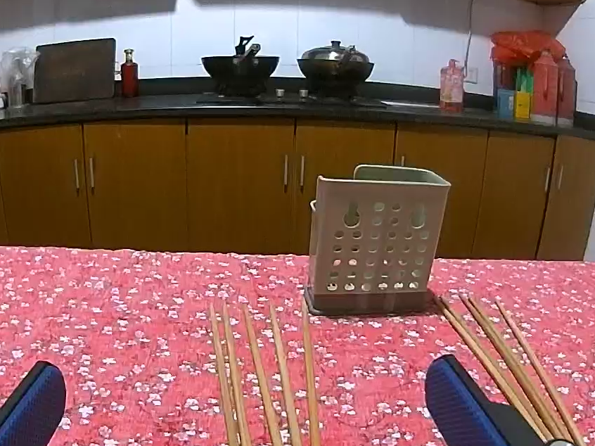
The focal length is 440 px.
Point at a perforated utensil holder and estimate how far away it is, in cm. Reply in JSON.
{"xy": [378, 223], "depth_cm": 40.7}
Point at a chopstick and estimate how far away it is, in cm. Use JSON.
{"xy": [248, 321], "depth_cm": 42.2}
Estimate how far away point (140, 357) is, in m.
0.365
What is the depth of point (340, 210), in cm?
40.0
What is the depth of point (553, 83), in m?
1.610
